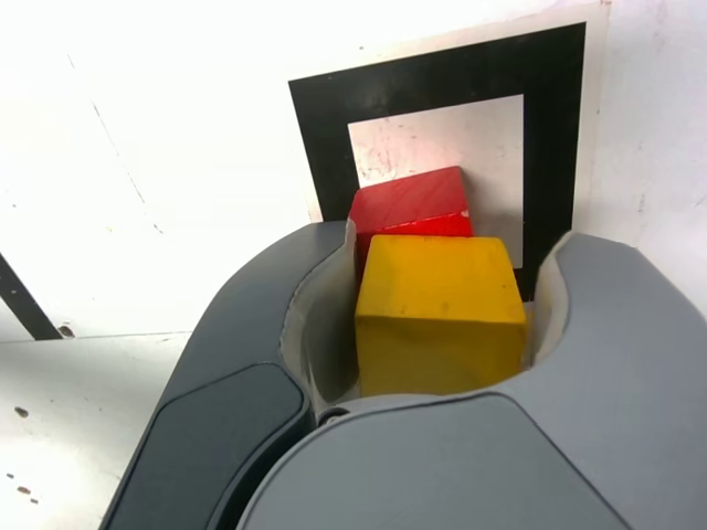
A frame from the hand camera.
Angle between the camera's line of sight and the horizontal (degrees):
57
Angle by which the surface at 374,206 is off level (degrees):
89
